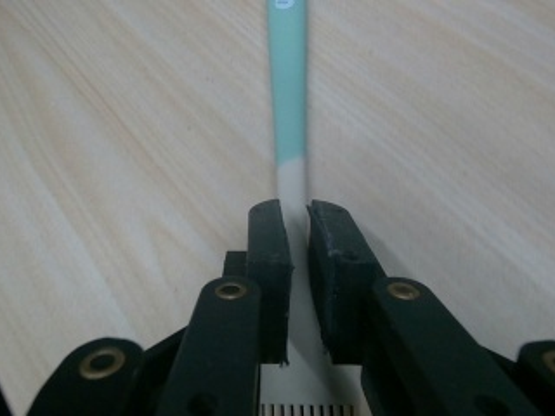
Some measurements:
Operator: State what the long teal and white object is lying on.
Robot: a pale wood-grain surface
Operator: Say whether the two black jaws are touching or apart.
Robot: slightly apart
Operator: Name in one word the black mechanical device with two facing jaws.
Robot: gripper
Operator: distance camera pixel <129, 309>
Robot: 11.5 centimeters.
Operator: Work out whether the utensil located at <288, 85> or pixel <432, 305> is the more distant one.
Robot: The utensil located at <288, 85>.
